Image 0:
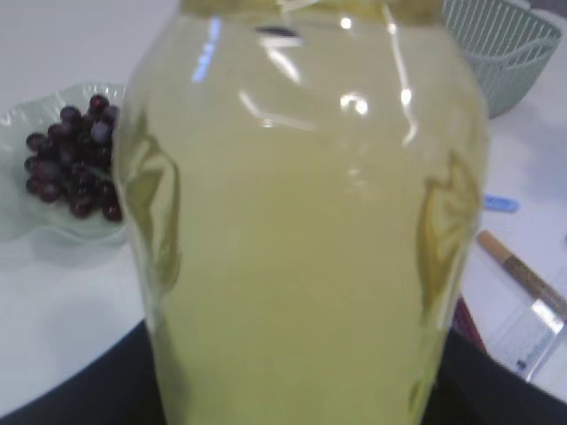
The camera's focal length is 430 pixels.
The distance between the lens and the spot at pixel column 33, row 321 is 326 mm.
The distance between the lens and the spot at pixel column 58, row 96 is 448 mm.
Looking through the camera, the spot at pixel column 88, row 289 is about 346 mm away.
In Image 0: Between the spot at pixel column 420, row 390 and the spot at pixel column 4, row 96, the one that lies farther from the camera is the spot at pixel column 4, row 96.
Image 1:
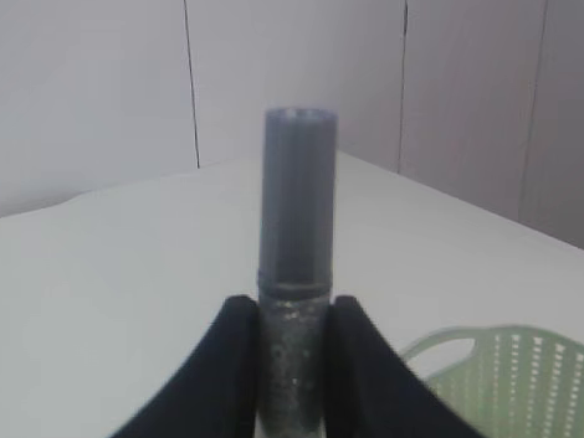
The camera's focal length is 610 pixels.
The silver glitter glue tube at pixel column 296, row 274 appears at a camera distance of 106 mm.
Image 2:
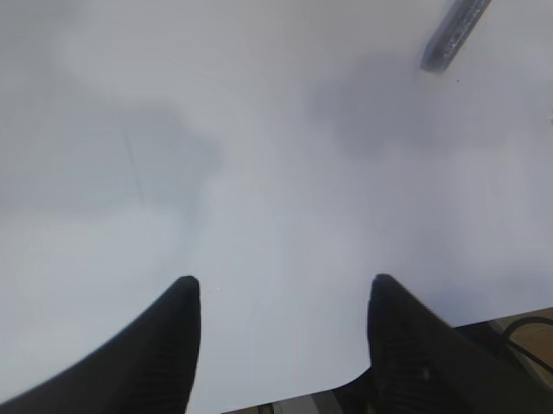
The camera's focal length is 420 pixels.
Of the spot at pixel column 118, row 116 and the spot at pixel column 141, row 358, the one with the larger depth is the spot at pixel column 118, row 116.
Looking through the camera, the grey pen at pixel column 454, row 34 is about 276 mm away.
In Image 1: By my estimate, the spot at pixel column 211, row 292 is 595 mm from the camera.
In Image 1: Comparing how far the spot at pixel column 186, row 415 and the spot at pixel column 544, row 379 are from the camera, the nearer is the spot at pixel column 186, row 415.
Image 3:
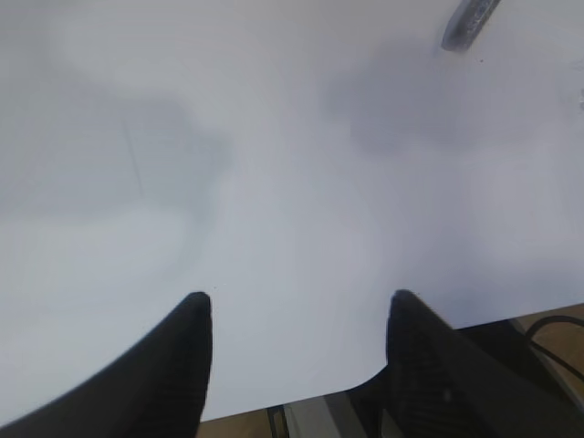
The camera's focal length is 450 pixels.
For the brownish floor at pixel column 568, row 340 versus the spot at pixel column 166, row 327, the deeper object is the brownish floor at pixel column 568, row 340.
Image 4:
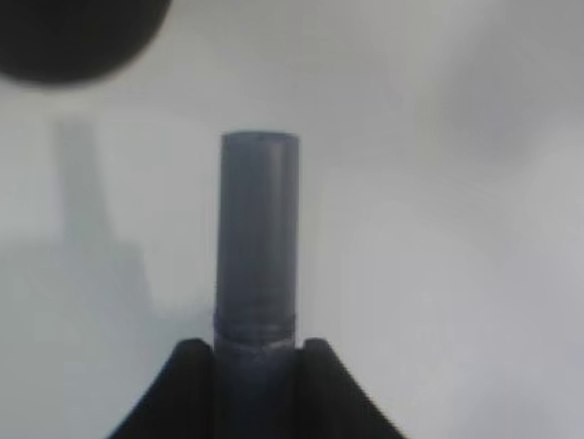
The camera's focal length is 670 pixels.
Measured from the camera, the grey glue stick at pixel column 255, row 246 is 104 mm away.
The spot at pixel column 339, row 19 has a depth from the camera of 220 mm.
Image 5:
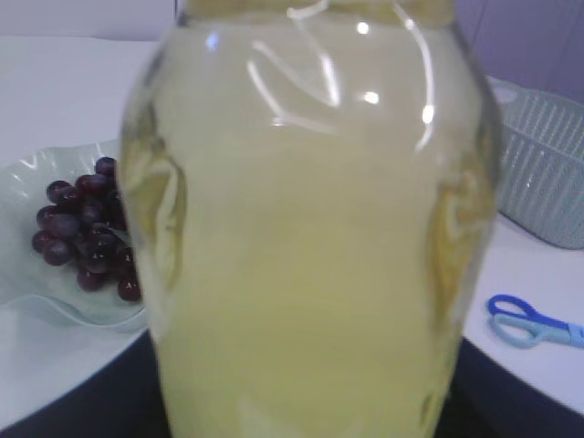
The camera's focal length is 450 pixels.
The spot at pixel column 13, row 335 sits 278 mm from the camera.
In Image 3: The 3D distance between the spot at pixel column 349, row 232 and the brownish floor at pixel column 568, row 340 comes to 1175 mm.
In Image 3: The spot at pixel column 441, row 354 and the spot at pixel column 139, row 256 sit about 212 mm from each other.
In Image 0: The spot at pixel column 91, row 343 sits 315 mm from the camera.
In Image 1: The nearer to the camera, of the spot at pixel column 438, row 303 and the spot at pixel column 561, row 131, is the spot at pixel column 438, row 303.
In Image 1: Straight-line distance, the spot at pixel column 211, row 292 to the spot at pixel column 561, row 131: 839 mm.
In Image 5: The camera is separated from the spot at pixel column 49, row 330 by 284 mm.
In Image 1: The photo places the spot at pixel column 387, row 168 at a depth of 1084 mm.
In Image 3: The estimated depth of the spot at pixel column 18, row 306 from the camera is 256 mm.
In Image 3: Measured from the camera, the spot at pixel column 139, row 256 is 263 mm away.
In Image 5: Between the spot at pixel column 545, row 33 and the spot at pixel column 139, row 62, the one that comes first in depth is the spot at pixel column 139, row 62.
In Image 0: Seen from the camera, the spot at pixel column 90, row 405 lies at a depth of 67 mm.
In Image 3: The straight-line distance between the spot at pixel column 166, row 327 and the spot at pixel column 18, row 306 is 206 mm.
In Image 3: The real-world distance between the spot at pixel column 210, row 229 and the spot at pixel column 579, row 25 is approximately 266 mm.
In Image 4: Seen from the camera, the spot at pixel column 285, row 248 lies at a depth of 106 mm.
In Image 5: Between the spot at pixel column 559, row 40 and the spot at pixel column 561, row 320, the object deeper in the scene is the spot at pixel column 559, row 40.
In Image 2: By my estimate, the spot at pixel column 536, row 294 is 300 mm from the camera.
